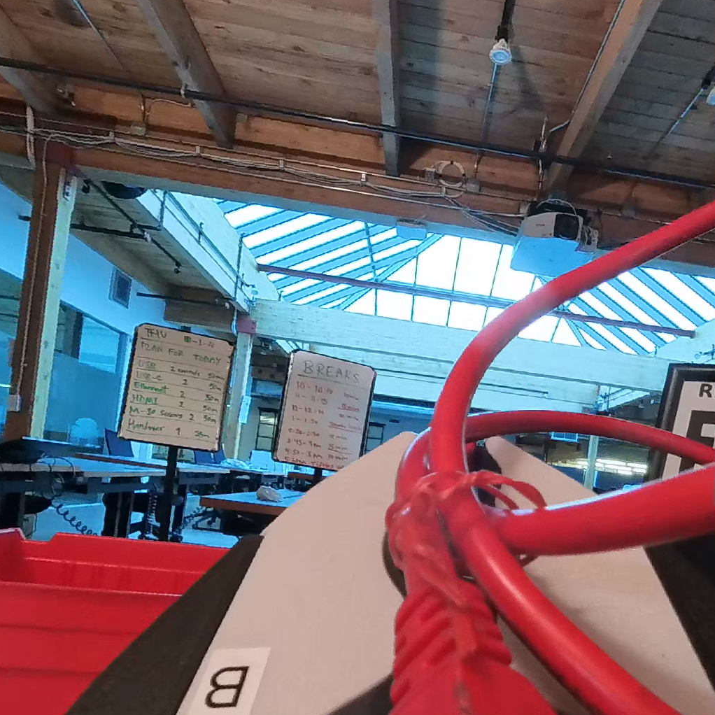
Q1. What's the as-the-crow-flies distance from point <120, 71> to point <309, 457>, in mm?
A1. Around 4112 mm, point to point.

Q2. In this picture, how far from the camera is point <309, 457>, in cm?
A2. Around 163.1 cm.

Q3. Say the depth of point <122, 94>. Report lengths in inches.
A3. About 199.6 in.

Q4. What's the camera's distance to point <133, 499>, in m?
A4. That's 4.656 m.

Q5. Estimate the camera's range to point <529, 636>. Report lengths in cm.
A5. It's roughly 5.7 cm from the lens.

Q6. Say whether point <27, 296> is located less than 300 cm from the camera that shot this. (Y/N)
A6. N

